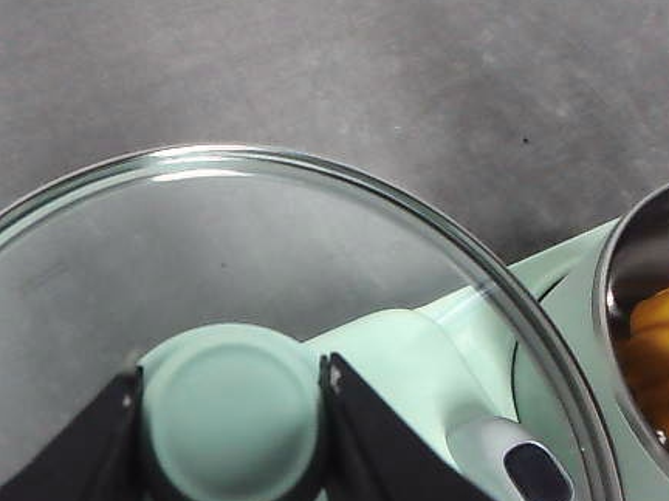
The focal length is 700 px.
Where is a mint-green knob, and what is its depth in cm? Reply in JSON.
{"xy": [229, 395], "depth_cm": 10.5}
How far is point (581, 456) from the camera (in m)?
0.143
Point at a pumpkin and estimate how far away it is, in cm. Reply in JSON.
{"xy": [666, 359], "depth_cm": 29.0}
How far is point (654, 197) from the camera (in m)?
0.282
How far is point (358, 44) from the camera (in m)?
0.511
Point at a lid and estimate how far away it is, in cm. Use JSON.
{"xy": [260, 248], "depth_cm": 41.7}
